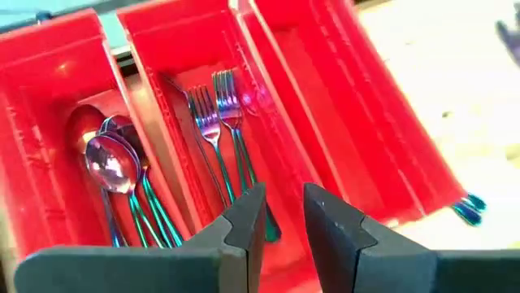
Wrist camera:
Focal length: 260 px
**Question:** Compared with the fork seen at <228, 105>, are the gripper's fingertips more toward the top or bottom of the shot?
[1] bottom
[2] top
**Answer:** 1

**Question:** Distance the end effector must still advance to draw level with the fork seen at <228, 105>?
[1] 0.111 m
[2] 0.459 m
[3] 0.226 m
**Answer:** 3

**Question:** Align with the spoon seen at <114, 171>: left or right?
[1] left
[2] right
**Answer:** 1

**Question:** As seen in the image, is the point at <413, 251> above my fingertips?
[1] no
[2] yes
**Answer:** 1

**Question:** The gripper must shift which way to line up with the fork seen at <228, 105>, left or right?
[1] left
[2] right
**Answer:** 1

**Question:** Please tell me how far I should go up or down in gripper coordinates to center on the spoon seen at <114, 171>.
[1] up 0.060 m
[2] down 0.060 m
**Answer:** 2

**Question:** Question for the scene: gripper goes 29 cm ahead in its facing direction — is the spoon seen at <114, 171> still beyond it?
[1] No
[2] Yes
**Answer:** 1

